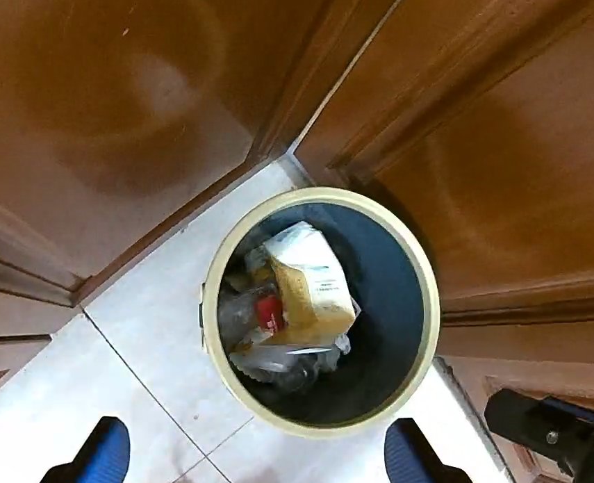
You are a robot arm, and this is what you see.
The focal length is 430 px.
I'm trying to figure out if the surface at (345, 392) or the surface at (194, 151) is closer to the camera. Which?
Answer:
The surface at (194, 151)
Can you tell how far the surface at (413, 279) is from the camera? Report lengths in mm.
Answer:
448 millimeters
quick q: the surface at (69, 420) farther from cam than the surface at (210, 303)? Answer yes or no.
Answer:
Yes
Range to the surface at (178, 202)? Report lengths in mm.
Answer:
465 millimeters
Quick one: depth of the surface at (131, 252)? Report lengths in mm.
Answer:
479 millimeters
